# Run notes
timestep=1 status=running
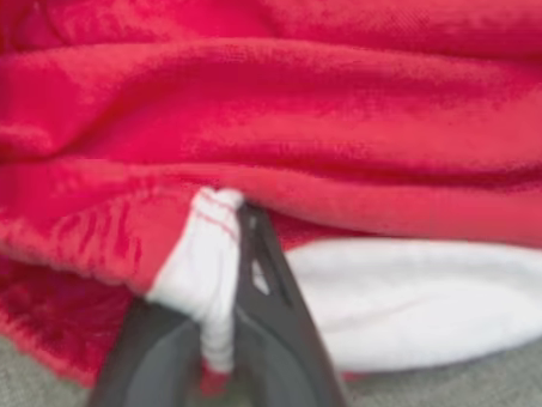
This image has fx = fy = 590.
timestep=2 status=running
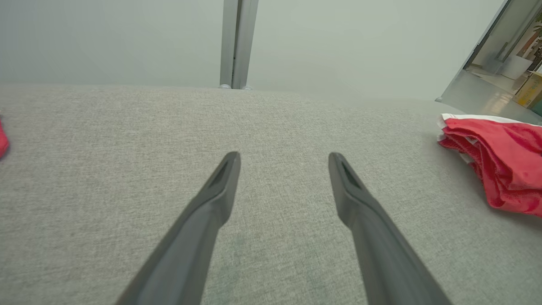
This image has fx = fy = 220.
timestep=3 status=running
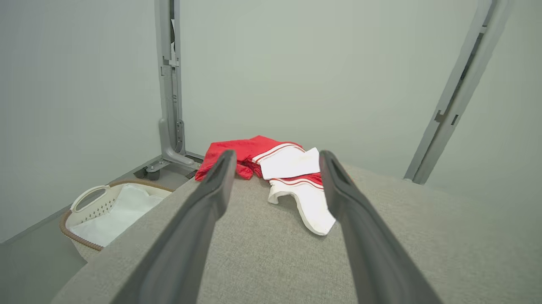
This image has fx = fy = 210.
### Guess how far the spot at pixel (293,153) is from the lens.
424 mm

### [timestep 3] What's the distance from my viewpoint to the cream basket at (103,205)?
608 mm

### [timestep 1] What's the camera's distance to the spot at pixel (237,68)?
104 mm

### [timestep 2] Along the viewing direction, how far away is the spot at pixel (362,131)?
286 mm

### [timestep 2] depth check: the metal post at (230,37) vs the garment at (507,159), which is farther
the metal post

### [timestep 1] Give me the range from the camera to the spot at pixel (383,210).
105 mm

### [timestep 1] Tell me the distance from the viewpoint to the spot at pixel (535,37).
113 mm

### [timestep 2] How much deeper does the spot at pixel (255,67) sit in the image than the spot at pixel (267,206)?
442 mm

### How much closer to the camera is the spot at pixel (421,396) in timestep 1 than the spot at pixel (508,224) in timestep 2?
97 mm

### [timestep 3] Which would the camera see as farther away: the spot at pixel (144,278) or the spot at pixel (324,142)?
the spot at pixel (324,142)

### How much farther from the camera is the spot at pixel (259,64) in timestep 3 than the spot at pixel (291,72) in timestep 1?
655 mm

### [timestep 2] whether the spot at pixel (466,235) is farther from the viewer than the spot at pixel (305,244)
yep

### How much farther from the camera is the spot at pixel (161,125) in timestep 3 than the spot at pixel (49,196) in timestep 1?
776 mm

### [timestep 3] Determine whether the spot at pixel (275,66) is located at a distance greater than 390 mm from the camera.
yep

